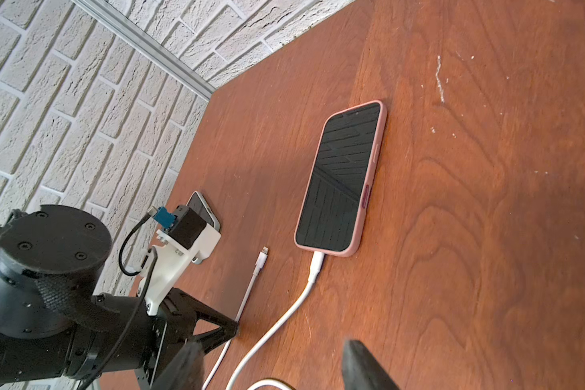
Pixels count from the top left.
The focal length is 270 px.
fingertips to the pink-cased phone located at (351, 249) (inches) ... 6.0
